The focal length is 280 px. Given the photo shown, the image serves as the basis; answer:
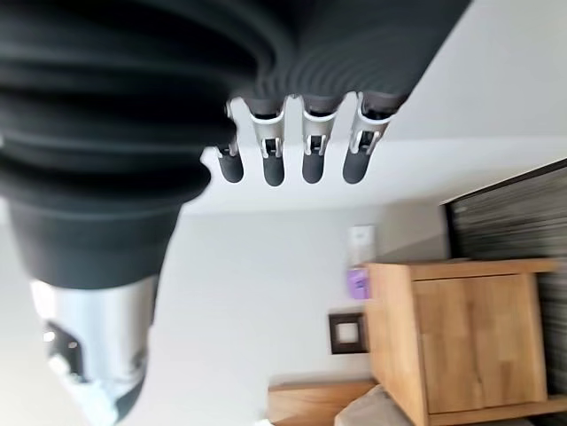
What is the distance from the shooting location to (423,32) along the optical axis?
2.58 inches

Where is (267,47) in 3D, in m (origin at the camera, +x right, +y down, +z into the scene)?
(-0.001, -0.041, 0.065)

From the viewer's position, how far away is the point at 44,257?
0.07 meters

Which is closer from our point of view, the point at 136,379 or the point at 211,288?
the point at 136,379

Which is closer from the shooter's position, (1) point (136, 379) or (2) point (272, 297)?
(1) point (136, 379)

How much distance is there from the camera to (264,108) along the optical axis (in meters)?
0.11

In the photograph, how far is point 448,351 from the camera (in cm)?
60.4

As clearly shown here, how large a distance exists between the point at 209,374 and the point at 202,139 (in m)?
0.98

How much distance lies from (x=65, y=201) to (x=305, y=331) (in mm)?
920

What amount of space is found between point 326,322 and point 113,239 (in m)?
0.91

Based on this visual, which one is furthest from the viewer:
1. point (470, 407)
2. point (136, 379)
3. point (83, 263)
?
point (470, 407)

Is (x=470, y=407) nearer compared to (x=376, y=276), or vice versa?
(x=470, y=407)

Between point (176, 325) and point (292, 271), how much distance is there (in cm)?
42.0

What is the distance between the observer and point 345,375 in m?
0.89

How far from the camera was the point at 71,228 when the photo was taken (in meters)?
0.07

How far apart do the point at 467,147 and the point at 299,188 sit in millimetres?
371

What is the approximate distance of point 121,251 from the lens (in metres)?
0.08

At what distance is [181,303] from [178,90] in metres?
0.95

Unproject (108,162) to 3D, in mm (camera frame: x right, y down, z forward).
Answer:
(-37, -14, 64)

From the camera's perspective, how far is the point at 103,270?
7.6cm

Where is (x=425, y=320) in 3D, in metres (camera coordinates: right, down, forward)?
(0.337, 0.205, 0.610)

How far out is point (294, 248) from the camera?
93.1 centimetres

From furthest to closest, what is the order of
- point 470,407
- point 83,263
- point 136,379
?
point 470,407 > point 136,379 > point 83,263
